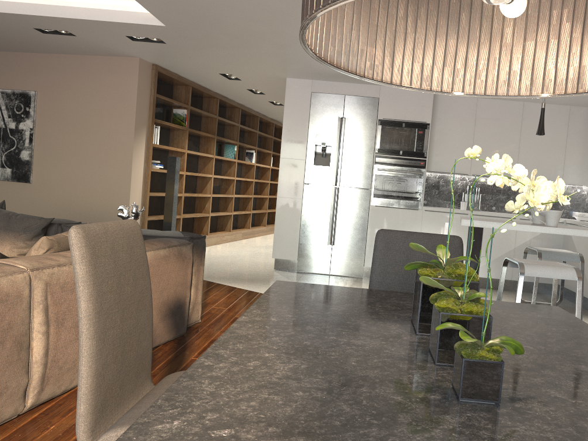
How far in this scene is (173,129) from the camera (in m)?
7.71

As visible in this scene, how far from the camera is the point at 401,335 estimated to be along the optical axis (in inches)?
50.3

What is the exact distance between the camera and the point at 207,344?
140 inches

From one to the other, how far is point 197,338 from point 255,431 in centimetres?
303

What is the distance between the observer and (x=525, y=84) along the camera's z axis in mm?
1240

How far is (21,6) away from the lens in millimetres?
5120

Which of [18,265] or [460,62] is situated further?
[18,265]

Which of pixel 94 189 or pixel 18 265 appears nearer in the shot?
pixel 18 265

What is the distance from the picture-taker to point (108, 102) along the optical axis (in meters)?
6.58

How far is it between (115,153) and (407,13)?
6.22 metres

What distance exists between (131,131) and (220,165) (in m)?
3.02

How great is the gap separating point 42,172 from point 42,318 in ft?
16.6

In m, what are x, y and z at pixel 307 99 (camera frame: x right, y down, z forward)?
(0.18, -1.56, 6.62)

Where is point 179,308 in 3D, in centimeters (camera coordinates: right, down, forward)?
(-75, 58, 351)

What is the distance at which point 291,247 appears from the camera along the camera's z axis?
22.2 ft

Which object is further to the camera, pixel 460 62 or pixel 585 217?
pixel 585 217

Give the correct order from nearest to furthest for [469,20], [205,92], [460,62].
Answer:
[469,20] → [460,62] → [205,92]

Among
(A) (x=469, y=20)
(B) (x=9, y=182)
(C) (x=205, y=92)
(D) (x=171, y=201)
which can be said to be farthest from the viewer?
(C) (x=205, y=92)

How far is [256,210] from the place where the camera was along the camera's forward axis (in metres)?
10.9

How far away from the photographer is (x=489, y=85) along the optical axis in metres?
1.29

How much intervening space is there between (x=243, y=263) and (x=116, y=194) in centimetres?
182

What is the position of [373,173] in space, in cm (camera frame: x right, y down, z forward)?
(103, -60, 656)

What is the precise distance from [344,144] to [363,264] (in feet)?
5.18
